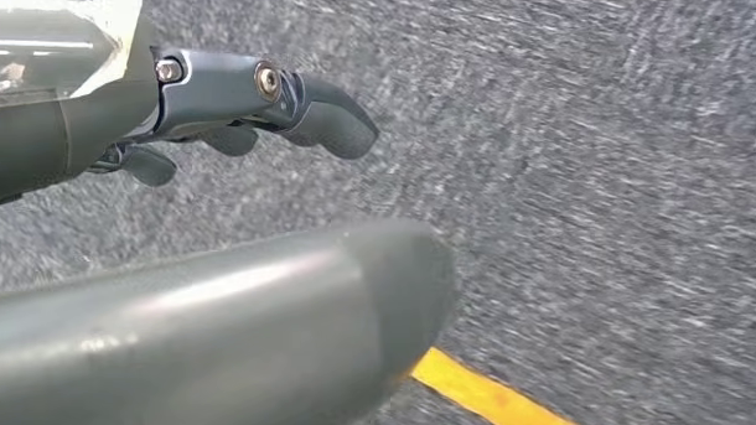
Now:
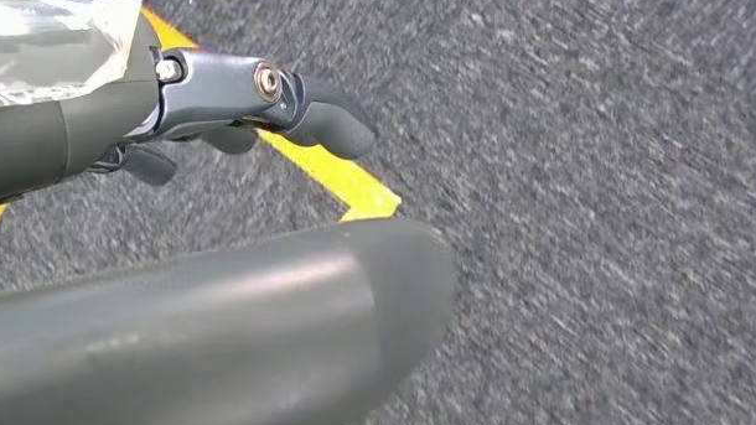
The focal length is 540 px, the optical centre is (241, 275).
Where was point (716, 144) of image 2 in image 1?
out of view
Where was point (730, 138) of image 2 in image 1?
out of view
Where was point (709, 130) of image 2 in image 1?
out of view
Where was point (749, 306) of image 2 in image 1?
out of view
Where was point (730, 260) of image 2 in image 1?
out of view
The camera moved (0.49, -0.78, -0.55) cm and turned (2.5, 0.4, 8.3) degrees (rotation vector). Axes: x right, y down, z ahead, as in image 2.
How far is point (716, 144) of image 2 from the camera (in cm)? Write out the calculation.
Same point in image 1: out of view, so can't triangulate
Depth by eye ~ 16.3 cm
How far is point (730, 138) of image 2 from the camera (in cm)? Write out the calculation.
Same point in image 1: out of view, so can't triangulate
Depth by eye ~ 16.2 cm
